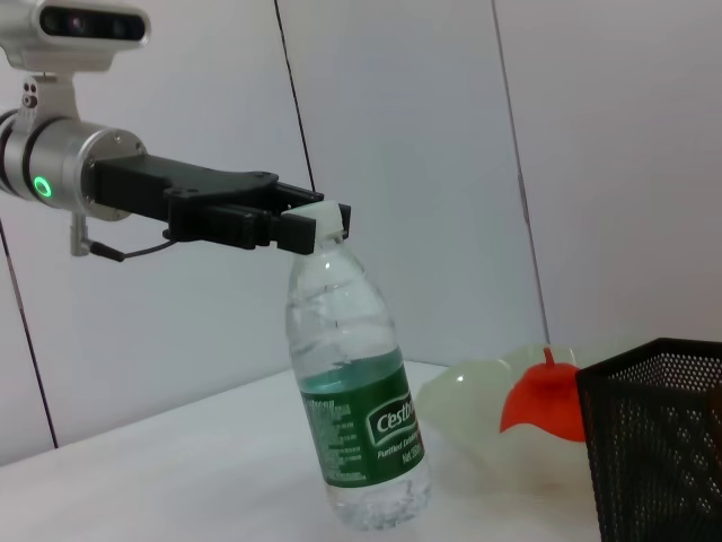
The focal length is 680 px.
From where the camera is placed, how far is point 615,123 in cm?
57.6

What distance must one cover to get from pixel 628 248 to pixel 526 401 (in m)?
0.18

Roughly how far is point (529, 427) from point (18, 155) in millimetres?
345

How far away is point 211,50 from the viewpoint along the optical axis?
90.5 centimetres

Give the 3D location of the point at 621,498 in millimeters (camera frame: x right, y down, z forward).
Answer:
(125, 111, 340)

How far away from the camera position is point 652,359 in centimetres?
38.0

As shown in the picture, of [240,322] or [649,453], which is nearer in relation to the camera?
[649,453]

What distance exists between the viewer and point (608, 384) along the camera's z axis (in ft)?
1.09

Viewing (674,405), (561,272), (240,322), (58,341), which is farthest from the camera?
(240,322)

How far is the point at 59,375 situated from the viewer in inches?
31.84

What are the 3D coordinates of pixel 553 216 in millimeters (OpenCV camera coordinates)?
(176, -54, 651)

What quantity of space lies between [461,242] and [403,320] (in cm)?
16.8

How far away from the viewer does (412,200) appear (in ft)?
2.68

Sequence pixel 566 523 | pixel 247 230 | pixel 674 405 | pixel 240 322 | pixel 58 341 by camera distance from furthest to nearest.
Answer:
pixel 240 322 → pixel 58 341 → pixel 566 523 → pixel 247 230 → pixel 674 405

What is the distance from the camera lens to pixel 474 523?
44.3 centimetres

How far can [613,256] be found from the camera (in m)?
0.61

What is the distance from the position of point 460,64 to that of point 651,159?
0.771 ft

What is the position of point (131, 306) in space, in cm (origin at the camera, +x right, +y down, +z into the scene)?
(-29.3, 4.2, 85.2)

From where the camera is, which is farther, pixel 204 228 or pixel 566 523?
pixel 566 523

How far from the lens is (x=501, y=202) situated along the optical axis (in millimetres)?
701

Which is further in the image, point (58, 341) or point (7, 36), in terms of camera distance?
point (58, 341)

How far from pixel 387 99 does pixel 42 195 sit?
19.29 inches

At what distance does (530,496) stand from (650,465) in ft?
0.52
